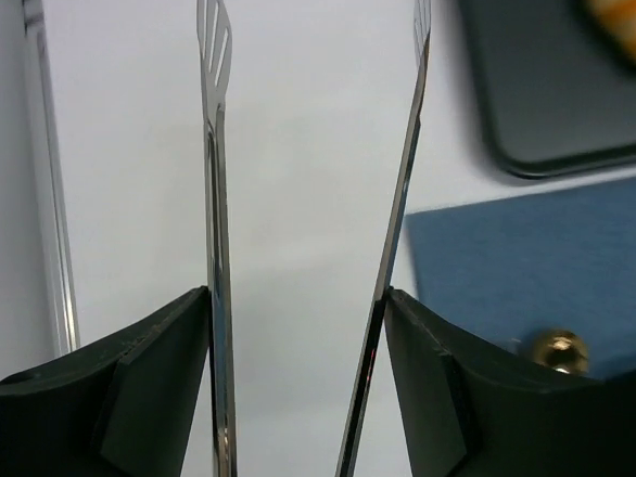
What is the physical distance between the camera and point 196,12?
38.5cm

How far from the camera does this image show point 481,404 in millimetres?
64

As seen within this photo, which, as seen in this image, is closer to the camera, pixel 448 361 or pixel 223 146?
pixel 448 361

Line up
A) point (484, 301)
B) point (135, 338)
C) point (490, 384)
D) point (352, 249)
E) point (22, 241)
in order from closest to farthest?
point (490, 384), point (135, 338), point (484, 301), point (352, 249), point (22, 241)

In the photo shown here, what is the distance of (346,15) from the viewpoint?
354 millimetres

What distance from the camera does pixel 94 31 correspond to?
412 millimetres

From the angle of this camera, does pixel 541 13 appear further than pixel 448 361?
Yes

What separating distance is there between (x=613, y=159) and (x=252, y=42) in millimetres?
298

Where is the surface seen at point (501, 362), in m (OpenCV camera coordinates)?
(0.035, 0.024, 0.081)

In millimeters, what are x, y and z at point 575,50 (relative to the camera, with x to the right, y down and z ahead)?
(188, -137, 311)

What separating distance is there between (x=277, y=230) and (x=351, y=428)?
0.168m

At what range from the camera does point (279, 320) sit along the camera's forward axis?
347 mm

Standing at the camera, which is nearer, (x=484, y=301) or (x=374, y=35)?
(x=484, y=301)

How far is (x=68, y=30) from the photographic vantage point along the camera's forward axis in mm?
420

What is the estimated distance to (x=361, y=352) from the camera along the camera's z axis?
12.91 inches

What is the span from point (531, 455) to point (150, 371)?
7.8 centimetres

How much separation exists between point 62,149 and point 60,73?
0.253 feet

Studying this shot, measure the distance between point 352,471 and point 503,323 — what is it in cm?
16.2

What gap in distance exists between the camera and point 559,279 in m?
0.301

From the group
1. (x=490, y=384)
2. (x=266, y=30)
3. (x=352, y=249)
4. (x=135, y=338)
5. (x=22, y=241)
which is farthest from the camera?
(x=22, y=241)

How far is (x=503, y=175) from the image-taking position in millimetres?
317

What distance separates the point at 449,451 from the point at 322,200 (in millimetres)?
277

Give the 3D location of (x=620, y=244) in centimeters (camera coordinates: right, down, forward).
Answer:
(21.0, 0.4, 29.4)
